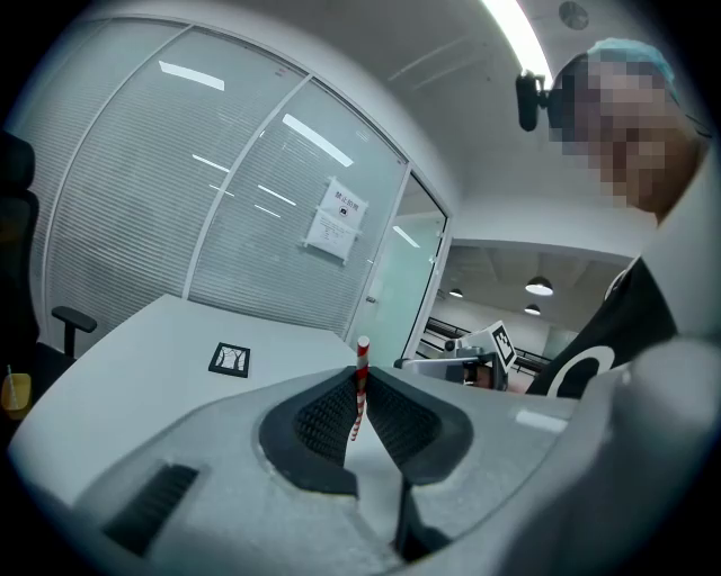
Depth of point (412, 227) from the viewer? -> 6.7 feet
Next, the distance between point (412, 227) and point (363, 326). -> 5.0 feet
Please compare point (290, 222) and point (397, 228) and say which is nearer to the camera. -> point (290, 222)
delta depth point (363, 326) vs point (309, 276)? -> 4.6 feet
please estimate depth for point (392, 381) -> 0.3 feet
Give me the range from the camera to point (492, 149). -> 5.3 feet
